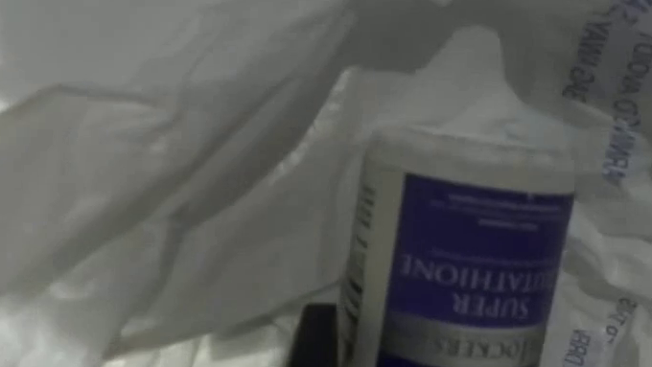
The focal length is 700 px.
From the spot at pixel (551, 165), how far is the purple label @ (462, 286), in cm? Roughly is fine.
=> ~3 cm
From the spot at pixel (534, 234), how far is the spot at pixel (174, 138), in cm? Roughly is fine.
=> ~7 cm
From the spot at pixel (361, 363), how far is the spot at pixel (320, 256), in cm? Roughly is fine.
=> ~3 cm
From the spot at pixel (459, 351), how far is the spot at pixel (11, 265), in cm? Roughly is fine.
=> ~8 cm
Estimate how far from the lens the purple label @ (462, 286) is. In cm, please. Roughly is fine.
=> ~14 cm
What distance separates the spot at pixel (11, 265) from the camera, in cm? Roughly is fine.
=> ~12 cm
